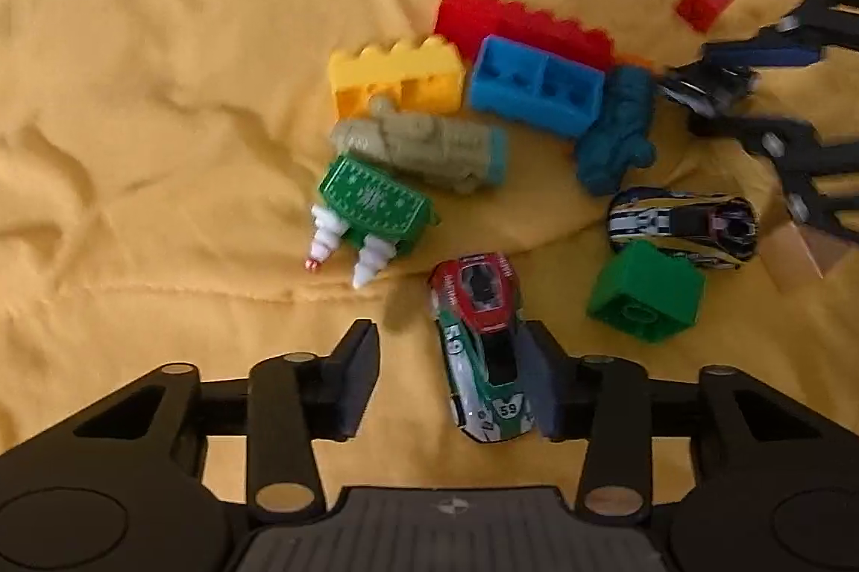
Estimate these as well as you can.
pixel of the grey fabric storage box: No grey fabric storage box visible.
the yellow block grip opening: 2.7cm.
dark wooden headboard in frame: N.
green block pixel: (646, 290)
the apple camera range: Apple not found.
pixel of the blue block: (535, 82)
